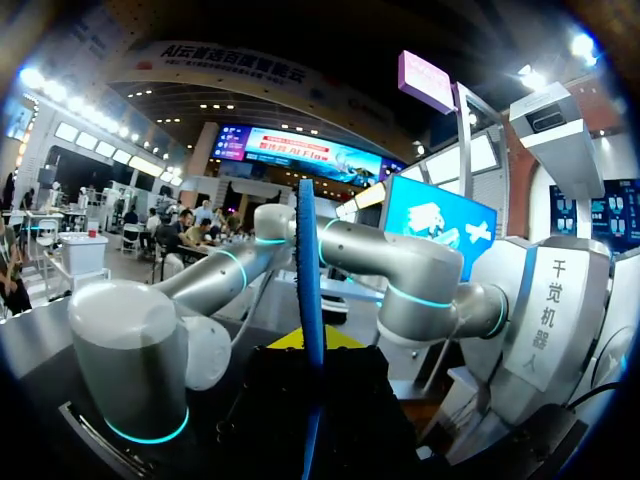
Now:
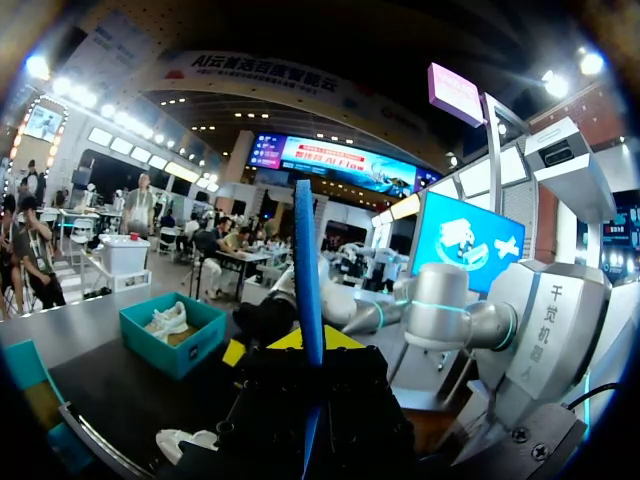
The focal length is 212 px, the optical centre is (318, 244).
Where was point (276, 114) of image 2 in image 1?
[242, 105]
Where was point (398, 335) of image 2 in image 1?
[368, 325]
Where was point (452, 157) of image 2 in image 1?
[419, 146]
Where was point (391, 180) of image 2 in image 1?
[356, 170]
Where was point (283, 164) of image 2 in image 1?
[247, 156]
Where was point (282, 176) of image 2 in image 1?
[246, 168]
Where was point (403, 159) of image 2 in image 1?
[368, 149]
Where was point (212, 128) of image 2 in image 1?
[177, 120]
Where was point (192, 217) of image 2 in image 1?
[152, 211]
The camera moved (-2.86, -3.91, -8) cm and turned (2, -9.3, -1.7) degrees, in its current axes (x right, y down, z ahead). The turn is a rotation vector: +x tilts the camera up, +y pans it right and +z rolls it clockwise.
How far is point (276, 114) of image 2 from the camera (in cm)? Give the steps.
In image 1: (242, 105)
Lens distortion: too large to triangulate
Depth ≈ 509.7 cm
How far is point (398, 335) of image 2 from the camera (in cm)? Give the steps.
In image 1: (368, 325)
Lens distortion: too large to triangulate
Depth ≈ 319.9 cm
